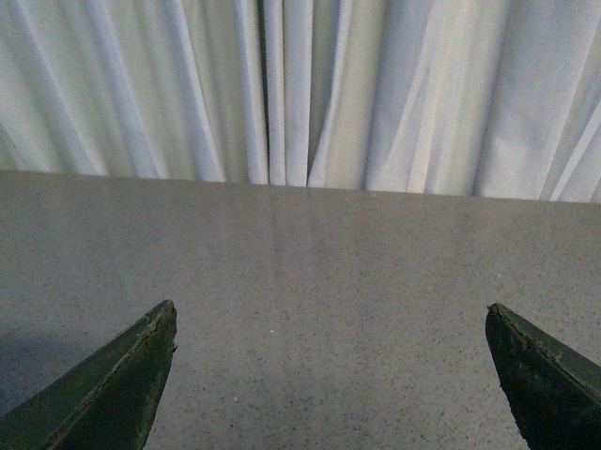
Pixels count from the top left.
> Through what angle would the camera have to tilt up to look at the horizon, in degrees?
31
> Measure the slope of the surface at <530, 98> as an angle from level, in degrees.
84
